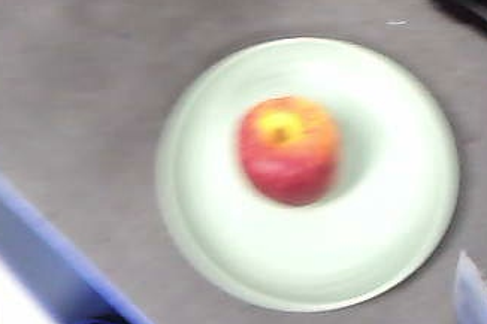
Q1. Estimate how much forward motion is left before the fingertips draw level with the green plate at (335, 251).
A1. 29.3 centimeters

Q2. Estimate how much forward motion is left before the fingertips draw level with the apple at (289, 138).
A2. 28.9 centimeters

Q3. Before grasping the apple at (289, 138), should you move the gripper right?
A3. yes

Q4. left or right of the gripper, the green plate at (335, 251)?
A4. right

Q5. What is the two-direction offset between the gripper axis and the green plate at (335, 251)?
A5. 7.3 centimeters to the right, then 15.5 centimeters down

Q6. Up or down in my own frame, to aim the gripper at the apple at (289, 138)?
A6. down

